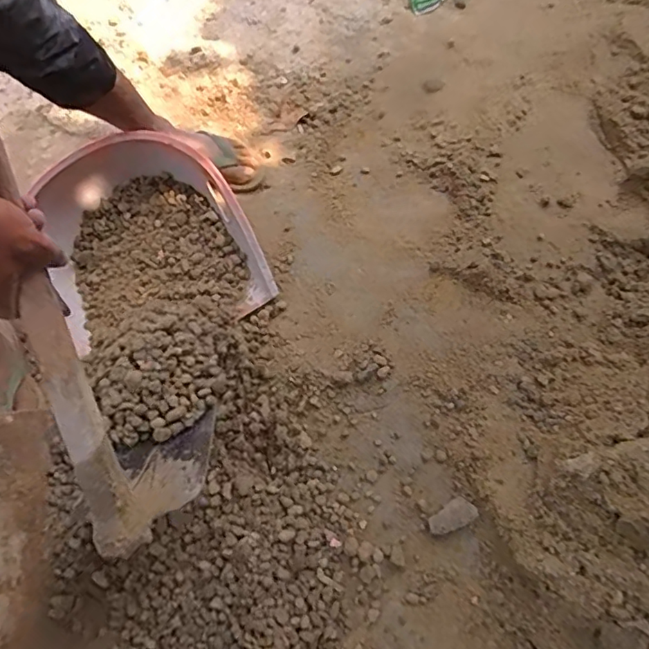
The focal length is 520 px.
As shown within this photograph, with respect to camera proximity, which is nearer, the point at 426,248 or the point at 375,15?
the point at 426,248

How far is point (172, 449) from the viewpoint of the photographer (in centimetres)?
72.8

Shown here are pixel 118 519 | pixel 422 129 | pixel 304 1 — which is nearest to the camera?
pixel 118 519

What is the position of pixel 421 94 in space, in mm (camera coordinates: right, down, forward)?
(211, -500, 1130)

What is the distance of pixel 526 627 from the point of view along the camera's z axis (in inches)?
31.34

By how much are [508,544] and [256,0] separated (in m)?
1.262

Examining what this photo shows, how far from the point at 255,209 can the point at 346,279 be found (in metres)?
0.240

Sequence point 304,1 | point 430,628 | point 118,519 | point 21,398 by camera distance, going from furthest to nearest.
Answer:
1. point 304,1
2. point 21,398
3. point 430,628
4. point 118,519

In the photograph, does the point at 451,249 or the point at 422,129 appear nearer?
the point at 451,249

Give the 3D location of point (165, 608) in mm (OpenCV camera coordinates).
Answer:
(-255, 456, 834)

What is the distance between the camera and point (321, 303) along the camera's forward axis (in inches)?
38.63

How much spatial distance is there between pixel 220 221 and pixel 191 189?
91 mm

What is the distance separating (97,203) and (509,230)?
821 millimetres

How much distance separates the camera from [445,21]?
3.981ft

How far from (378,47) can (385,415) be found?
82.2 cm

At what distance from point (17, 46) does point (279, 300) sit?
541 mm

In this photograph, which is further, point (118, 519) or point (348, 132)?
point (348, 132)

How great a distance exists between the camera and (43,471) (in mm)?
813

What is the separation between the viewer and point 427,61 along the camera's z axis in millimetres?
1164

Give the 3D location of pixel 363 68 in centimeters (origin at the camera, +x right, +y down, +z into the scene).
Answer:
(8.8, -57.5, 116.6)

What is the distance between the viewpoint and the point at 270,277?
3.203 feet

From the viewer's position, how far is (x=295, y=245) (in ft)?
3.333

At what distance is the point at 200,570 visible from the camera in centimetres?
86.4
